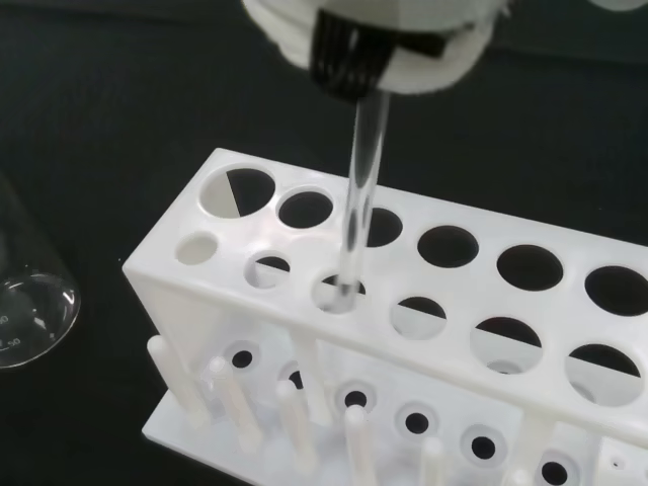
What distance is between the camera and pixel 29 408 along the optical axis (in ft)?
0.967

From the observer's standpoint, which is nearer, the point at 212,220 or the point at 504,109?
the point at 212,220

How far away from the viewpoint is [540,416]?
0.594 feet

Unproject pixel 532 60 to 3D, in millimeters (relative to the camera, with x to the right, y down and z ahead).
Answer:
(143, -128, 435)

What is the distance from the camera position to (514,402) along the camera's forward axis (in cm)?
18.0

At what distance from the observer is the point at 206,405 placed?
0.889ft

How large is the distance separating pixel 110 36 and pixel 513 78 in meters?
0.321

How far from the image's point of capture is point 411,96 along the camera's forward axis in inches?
16.59

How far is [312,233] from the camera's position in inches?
8.89

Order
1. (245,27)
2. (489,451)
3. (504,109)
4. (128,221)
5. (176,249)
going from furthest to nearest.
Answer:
(245,27) → (504,109) → (128,221) → (489,451) → (176,249)

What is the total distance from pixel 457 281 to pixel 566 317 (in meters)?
0.035

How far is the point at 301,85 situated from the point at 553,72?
0.173 metres

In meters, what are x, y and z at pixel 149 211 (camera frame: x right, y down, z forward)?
(-0.107, -0.020, 0.374)

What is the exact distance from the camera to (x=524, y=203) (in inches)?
13.76

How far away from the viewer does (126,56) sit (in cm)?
48.9

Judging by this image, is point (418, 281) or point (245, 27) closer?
point (418, 281)

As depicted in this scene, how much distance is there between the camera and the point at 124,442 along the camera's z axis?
0.279 m

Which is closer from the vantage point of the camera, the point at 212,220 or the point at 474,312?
the point at 474,312

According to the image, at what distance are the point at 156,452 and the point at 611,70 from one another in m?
0.367

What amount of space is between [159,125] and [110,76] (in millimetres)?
80

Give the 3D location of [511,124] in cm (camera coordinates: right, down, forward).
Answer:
(11.7, -7.6, 39.4)

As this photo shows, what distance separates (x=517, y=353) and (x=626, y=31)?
289 mm

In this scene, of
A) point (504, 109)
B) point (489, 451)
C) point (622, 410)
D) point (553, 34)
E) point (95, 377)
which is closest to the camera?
point (622, 410)
